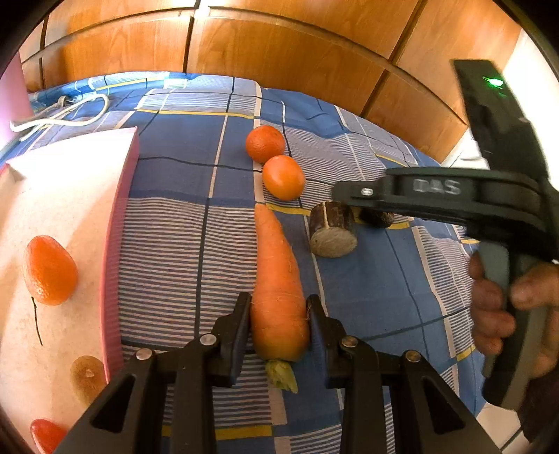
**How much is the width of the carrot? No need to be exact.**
0.03 metres

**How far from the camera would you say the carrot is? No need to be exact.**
0.10 metres

